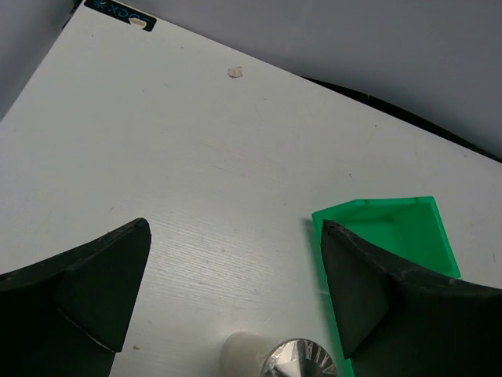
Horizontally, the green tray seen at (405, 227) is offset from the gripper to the right.
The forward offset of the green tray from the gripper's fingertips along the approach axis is 19.0 cm.
